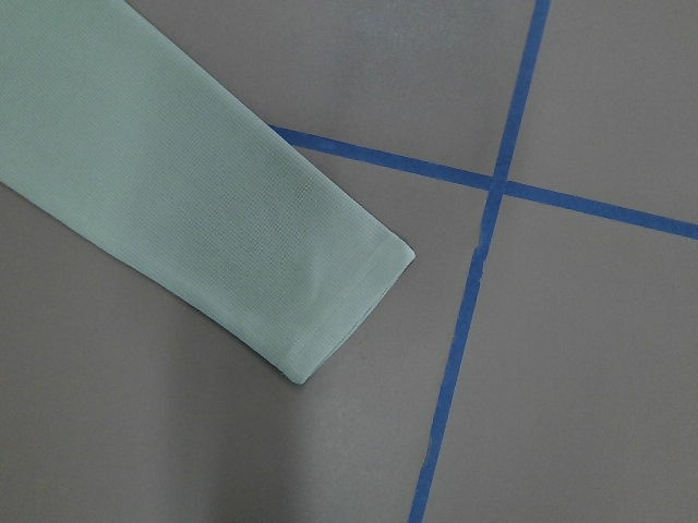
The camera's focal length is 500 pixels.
Distance of the spot at (327, 150) from the lens?
Answer:
0.350 m
Depth of the spot at (26, 59) from the viewer?
Answer:
0.345 m
Would the spot at (301, 483) be more than 0.9 m from the camera in this shot? Reply YES or NO.
Answer:
NO
What's the camera depth reading for the spot at (378, 414)?
Answer:
0.359 m
Let me know the depth of the spot at (423, 80).
Answer:
0.347 m
Estimate the camera's range to the spot at (172, 174).
Answer:
0.348 m
Work out how far the spot at (172, 174) is from the spot at (378, 414).
Answer:
0.221 m
distance from camera to the spot at (9, 250)?
Answer:
0.350 m
